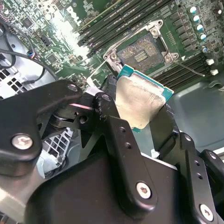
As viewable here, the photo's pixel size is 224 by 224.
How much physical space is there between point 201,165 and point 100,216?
2.40 inches

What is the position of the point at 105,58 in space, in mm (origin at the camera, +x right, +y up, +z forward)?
(-10, 85, 294)

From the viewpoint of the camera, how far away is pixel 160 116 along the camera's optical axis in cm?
14.6

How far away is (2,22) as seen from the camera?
267 millimetres

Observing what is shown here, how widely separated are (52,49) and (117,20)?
0.11 meters

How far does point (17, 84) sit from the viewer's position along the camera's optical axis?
332mm

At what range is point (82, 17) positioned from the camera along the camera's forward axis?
0.859ft

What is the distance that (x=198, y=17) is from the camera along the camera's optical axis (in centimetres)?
24.0

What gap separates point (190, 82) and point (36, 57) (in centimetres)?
25.4

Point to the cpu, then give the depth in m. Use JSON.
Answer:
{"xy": [140, 100], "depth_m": 0.146}

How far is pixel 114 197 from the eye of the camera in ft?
0.20

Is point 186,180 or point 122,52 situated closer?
point 186,180

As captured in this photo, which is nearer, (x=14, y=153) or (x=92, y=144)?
(x=14, y=153)

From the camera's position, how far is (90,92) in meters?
0.12

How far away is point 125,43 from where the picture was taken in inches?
10.83

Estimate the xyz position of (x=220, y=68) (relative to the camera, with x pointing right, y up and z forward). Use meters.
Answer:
(0.175, 0.071, 0.286)

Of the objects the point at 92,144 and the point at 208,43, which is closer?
the point at 92,144

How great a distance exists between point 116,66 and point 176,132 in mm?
194
